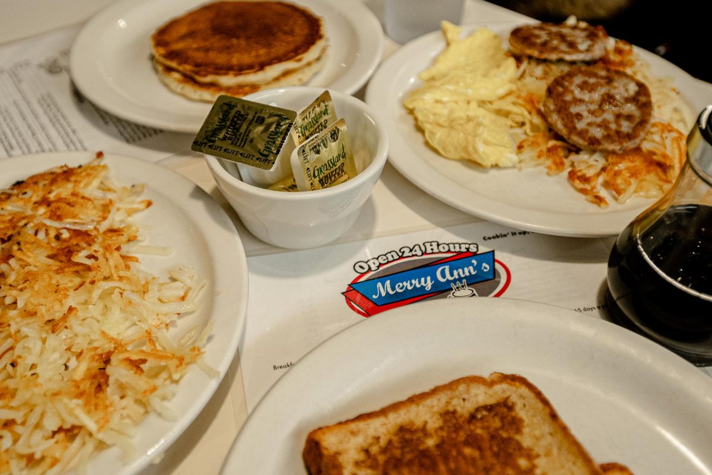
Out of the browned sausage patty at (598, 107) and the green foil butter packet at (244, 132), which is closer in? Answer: The green foil butter packet.
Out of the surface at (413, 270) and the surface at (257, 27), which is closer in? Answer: The surface at (413, 270).
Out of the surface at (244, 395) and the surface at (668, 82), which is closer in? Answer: The surface at (244, 395).
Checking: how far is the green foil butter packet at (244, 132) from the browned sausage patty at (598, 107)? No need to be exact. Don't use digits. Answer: Twenty-three centimetres.
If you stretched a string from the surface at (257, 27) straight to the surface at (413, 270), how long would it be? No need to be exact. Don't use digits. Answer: Twenty-four centimetres.
